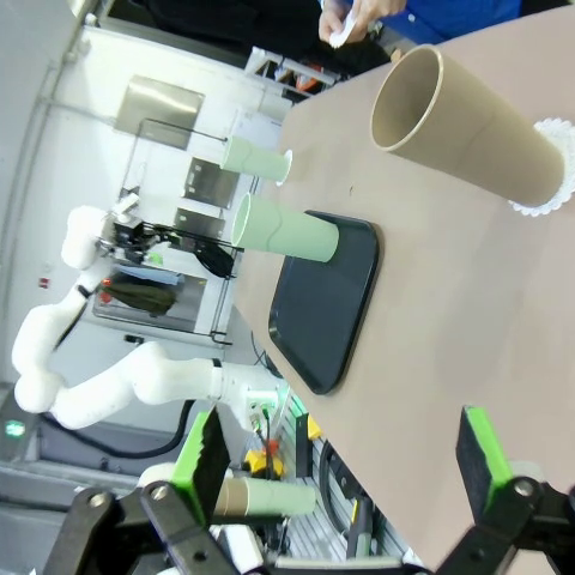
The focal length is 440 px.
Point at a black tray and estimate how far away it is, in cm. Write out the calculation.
Location: (325, 301)
Edge pixels: (298, 373), (346, 217)
Size in the image = √((346 - 298)² + (373 - 217)²) = 163 px
Real size ≈ 26.5 cm
Depth = focal length × real size / size in the image = 440 × 26.5 / 163 = 71.5 cm
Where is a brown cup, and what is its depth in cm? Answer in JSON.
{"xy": [462, 126], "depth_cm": 27.2}
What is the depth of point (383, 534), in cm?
65.6
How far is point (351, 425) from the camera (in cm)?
55.5
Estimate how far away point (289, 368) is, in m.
0.761
